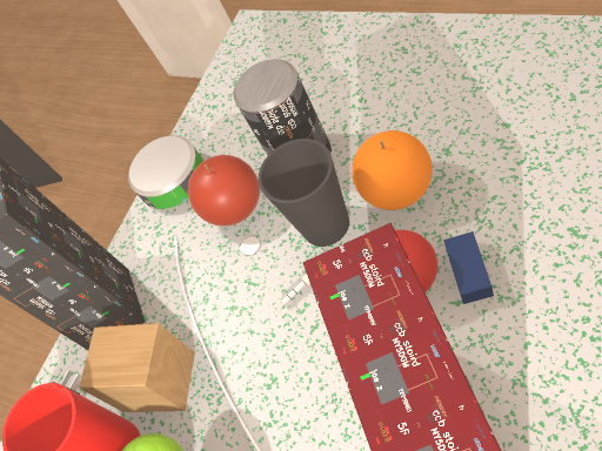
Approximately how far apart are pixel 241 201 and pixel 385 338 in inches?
13.28

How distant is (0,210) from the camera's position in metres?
0.526

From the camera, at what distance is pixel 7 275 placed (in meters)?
0.568

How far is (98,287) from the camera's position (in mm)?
623

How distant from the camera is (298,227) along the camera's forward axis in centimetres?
63.7

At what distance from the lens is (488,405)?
536 millimetres

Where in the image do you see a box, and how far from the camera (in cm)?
[31,253], 56.0 cm

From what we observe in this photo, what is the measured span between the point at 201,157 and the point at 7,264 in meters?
0.276

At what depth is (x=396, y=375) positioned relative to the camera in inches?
13.97

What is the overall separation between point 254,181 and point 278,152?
73 mm

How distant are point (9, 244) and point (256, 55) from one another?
0.427 meters

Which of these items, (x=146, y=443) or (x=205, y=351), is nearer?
(x=146, y=443)

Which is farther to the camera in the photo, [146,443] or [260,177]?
[260,177]

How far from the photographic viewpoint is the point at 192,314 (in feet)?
2.211

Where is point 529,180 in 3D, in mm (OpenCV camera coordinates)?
(216, -43, 632)

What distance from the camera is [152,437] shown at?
0.566 meters

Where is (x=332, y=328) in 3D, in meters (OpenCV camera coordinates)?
(0.018, 0.059, 0.382)
